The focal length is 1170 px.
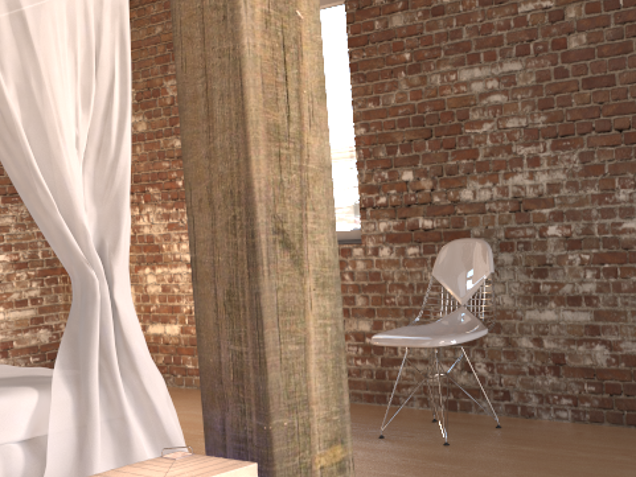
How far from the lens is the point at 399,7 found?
6.01m

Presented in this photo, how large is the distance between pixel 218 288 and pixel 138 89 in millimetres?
4830

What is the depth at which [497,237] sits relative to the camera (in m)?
5.67

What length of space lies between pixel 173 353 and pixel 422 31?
2880 millimetres

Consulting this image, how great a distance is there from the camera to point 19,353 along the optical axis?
828 centimetres

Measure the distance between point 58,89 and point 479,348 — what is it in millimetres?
2494

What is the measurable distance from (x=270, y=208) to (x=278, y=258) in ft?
0.43

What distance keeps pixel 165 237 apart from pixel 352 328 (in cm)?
172

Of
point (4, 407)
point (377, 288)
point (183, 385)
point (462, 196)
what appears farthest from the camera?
point (183, 385)

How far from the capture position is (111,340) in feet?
15.2

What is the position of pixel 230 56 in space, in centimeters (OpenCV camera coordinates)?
(-22, -46, 296)

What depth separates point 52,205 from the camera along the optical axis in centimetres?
448

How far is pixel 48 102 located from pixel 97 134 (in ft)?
0.89

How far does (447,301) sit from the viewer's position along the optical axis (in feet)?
18.7

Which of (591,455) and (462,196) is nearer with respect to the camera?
(591,455)

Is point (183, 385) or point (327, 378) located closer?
point (327, 378)

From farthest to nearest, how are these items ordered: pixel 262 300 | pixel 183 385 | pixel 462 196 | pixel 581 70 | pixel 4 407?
pixel 183 385 > pixel 462 196 > pixel 581 70 > pixel 4 407 > pixel 262 300

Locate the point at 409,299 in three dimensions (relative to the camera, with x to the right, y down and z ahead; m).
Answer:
(0.48, 0.32, 6.11)

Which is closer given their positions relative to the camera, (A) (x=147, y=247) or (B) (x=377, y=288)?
(B) (x=377, y=288)

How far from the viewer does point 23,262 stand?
8324 mm

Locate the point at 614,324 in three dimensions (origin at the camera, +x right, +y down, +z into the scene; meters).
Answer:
(1.35, 0.39, 5.23)

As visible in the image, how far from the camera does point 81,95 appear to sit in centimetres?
464

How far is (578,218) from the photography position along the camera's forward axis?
17.5ft
